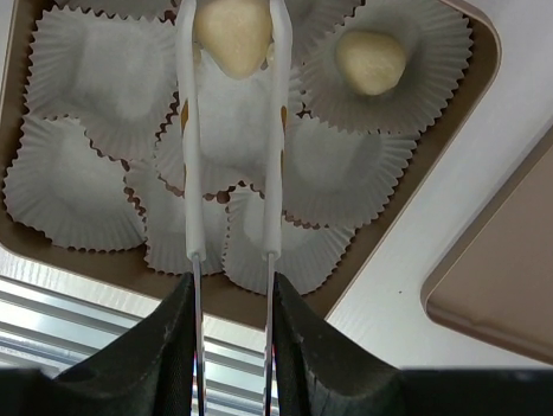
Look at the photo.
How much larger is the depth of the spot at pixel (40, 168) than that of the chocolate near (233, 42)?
73 mm more distance.
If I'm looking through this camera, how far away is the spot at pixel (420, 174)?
218 mm or so.
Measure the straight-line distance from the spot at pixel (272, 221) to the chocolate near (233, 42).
About 70 mm, straight-line.
